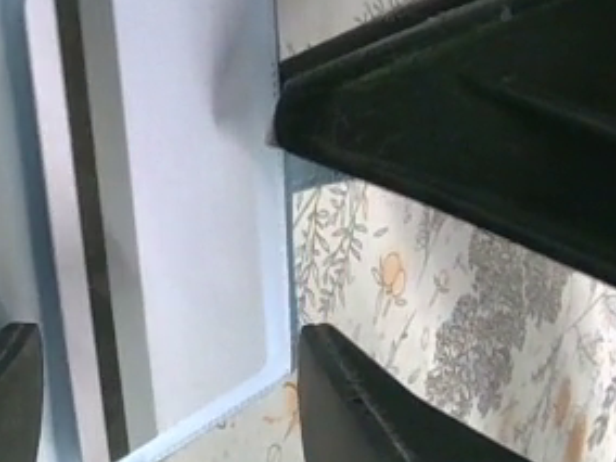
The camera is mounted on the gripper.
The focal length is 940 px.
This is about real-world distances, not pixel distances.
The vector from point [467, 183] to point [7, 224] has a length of 83 mm.
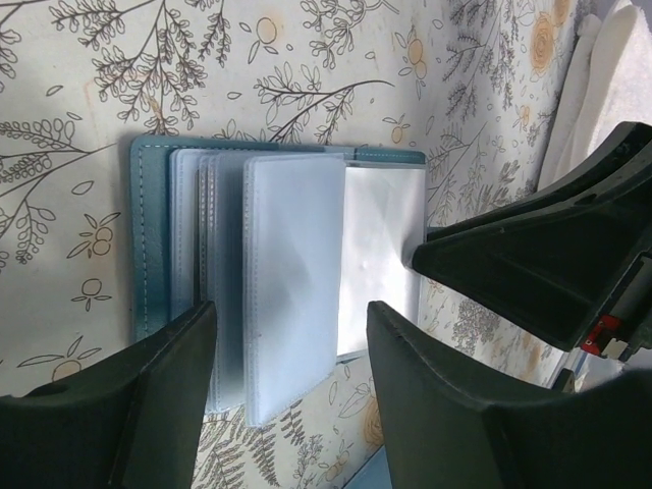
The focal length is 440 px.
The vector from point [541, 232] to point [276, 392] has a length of 135 mm.
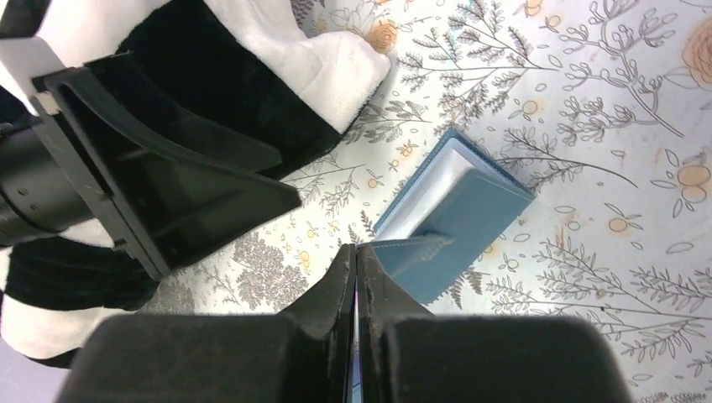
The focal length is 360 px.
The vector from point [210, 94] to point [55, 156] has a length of 111 mm.
